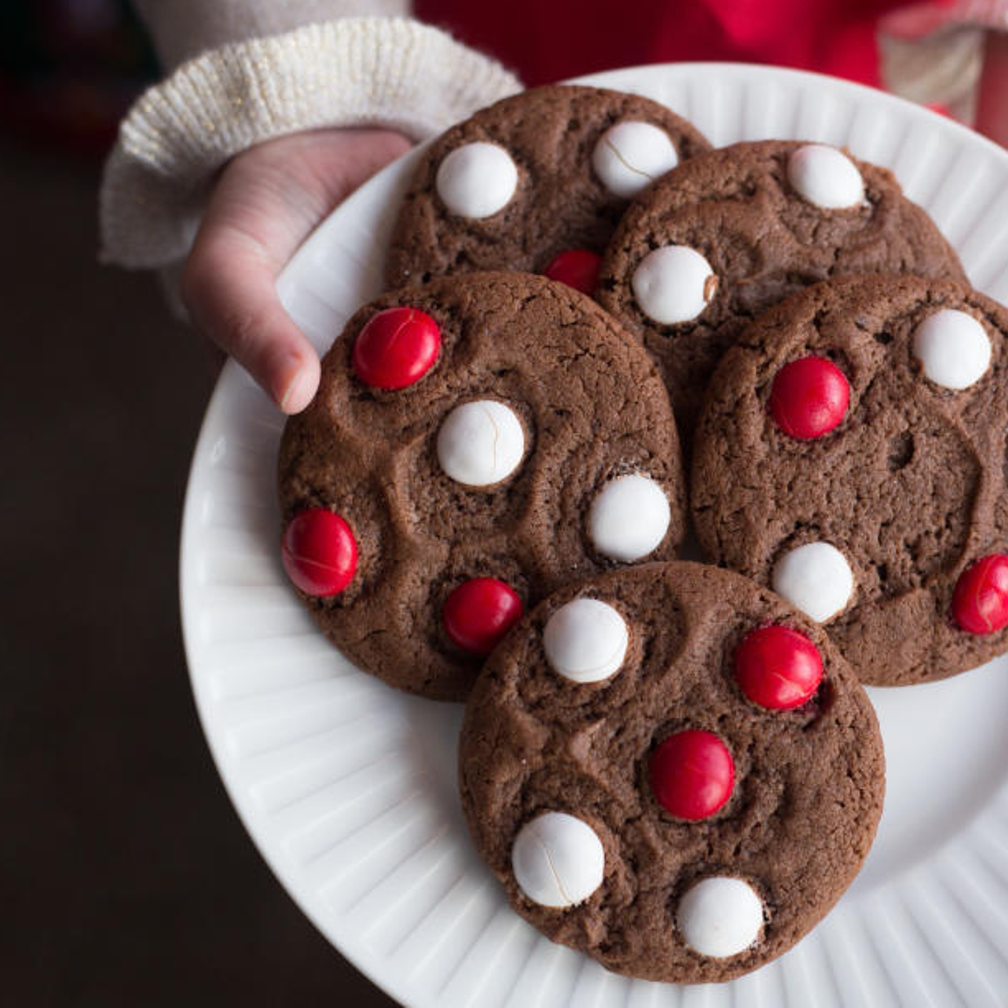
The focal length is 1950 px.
> Q: distance between the chocolate cookie at x=470, y=471 and the stack of cookies at x=648, y=448 in centimeters? Return JSON.
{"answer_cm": 3.2}
> Q: distance between the surface at x=333, y=254 and the white candy at x=557, y=860 in centimeters? Return JSON.
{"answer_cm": 12.2}
> Q: distance between the surface at x=992, y=710 and the surface at x=751, y=546 in centimeters? Return JSON.
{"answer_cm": 5.6}
